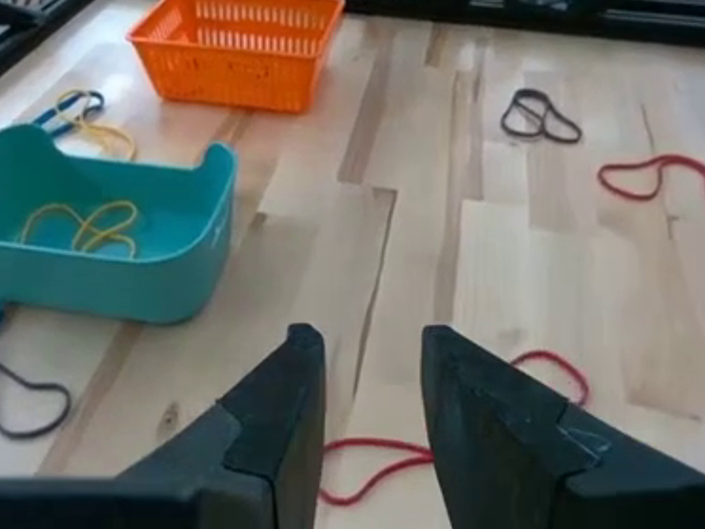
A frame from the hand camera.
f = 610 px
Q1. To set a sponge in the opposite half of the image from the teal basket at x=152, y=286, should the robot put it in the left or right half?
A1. Right

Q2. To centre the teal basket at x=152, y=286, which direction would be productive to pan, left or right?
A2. Left

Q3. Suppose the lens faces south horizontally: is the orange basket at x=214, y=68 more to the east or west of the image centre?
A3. East

